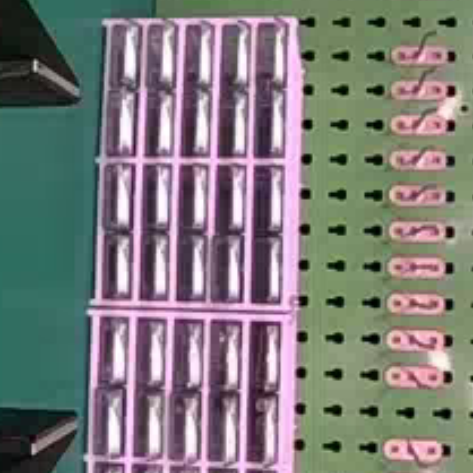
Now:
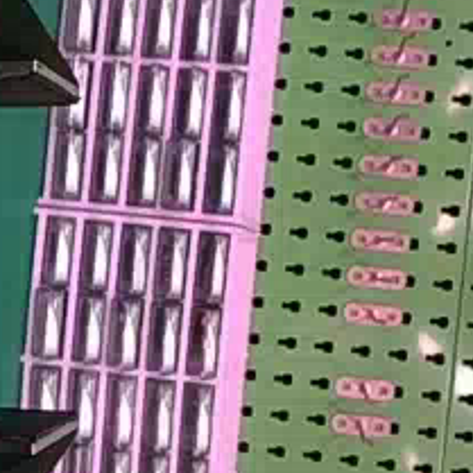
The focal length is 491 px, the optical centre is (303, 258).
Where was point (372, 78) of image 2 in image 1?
[394, 146]
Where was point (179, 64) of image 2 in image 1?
[218, 163]
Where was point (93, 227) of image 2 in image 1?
[147, 325]
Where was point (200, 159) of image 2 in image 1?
[245, 250]
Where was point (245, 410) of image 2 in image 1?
out of view
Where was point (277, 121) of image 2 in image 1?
[306, 195]
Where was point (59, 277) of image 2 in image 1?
[117, 376]
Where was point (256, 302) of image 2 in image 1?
[299, 372]
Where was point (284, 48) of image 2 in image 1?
[306, 125]
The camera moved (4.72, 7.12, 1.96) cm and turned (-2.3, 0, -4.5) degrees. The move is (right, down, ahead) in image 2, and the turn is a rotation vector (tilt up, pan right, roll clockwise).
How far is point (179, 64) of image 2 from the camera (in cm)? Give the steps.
Same point in image 1: (218, 163)
Lens distortion: small
With the camera's turn undone = (218, 163) rotated by (2.3, 0, 4.5) degrees = (226, 136)
Disparity in y = 136 - 64 = 72 px
Pixels from centre = 136 - 258 = -122 px
Depth = (focal length · move down - pixels from centre · move ahead) / disparity = (491 · 7.12 - (-122) · 1.96) / 72 = (3495.92 - (-239.12)) / 72 = 3735.04 / 72 = 51.9 cm
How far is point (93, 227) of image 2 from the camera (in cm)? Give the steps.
Same point in image 1: (147, 325)
Lens distortion: small
With the camera's turn undone = (147, 325) rotated by (2.3, 0, 4.5) degrees = (144, 293)
Disparity in y = 293 - 227 = 66 px
Pixels from centre = 293 - 258 = 35 px
Depth = (focal length · move down - pixels from centre · move ahead) / disparity = (491 · 7.12 - 35 · 1.96) / 66 = (3495.92 - 68.6) / 66 = 3427.32 / 66 = 51.9 cm
